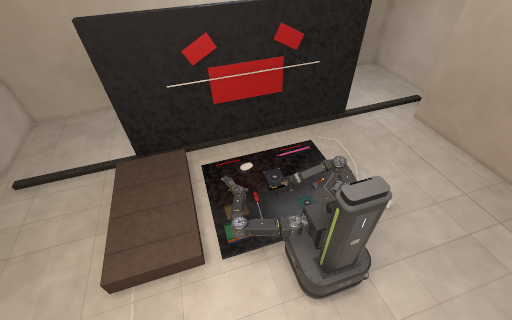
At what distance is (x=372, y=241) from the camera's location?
1842mm

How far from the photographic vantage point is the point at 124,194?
2065 mm

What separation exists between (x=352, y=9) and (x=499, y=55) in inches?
49.28

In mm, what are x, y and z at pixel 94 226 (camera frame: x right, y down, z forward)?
(-1300, 535, 2012)

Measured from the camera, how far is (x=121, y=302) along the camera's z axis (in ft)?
5.22

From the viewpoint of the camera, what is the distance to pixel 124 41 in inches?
73.20

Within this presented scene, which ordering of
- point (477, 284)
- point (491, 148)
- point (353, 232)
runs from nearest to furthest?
point (353, 232) → point (477, 284) → point (491, 148)

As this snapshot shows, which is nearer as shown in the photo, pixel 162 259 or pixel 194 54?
pixel 162 259

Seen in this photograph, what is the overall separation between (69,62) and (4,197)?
5.173 feet

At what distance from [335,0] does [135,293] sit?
2.72 m

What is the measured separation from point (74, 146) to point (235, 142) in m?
1.79

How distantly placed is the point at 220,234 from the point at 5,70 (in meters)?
3.02

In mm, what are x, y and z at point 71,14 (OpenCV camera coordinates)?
(-1913, -1508, 2590)

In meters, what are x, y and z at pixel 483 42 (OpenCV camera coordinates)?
(1.949, -1.007, 2.140)

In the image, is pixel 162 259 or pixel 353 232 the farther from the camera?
pixel 162 259

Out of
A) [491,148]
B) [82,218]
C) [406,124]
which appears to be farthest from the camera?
[406,124]

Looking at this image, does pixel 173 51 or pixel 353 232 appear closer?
pixel 353 232

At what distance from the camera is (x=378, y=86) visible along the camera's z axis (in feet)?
11.71

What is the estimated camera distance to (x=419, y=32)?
10.691ft

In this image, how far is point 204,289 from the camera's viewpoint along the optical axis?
1634 mm

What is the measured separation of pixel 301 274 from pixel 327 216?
0.39 meters

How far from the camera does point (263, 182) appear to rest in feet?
7.49

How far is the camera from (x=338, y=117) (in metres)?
2.99
